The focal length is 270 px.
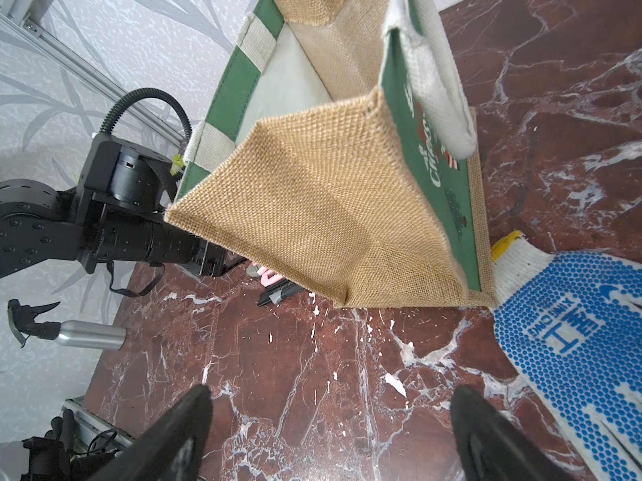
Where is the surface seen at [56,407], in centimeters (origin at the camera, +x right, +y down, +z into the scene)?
(-60.4, 35.6, 63.2)

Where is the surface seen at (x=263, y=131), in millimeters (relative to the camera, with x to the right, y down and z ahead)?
(-34, -61, 162)

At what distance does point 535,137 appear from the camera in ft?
0.997

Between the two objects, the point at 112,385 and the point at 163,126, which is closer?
the point at 112,385

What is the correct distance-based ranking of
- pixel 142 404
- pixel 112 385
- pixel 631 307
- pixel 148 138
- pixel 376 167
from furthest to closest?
1. pixel 148 138
2. pixel 112 385
3. pixel 142 404
4. pixel 631 307
5. pixel 376 167

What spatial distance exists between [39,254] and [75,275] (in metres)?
0.554

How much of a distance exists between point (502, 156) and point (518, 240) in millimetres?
107

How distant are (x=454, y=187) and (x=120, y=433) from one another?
2.184ft

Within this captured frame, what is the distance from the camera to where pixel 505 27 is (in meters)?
0.380

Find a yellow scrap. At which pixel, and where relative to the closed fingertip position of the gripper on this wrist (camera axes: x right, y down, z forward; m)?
(504, 241), offset (0.189, -0.050, 0.181)

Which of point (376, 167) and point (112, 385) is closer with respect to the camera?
point (376, 167)

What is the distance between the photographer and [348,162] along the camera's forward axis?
0.159 meters

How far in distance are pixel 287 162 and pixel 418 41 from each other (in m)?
0.096

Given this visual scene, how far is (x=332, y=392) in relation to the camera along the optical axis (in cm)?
32.2

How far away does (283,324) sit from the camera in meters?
0.398

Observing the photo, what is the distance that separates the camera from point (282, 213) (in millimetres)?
206

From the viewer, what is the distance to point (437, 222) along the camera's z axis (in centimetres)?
15.9

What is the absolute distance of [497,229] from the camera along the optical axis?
290 millimetres

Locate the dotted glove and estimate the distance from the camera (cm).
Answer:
(603,358), 20.9 cm
